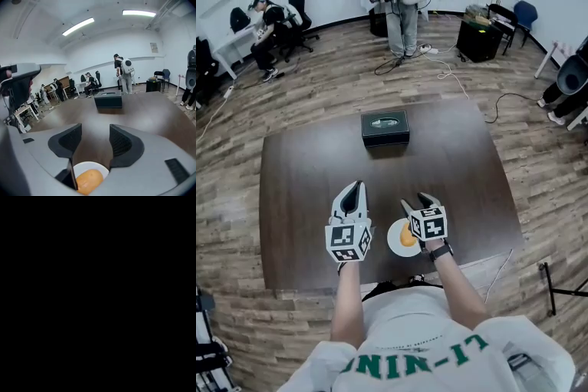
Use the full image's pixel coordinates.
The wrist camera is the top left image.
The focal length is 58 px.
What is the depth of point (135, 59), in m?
2.55
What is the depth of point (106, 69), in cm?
331.9
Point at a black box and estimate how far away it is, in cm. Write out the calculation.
Location: (108, 101)
Edges: (94, 100), (121, 99)
Size in pixels = √((121 − 94)² + (100 − 99)²) = 27 px
Actual size ≈ 20.4 cm
Distance from the camera = focal length × actual size / size in pixels = 58 × 20.4 / 27 = 43.8 cm
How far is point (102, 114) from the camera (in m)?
0.40
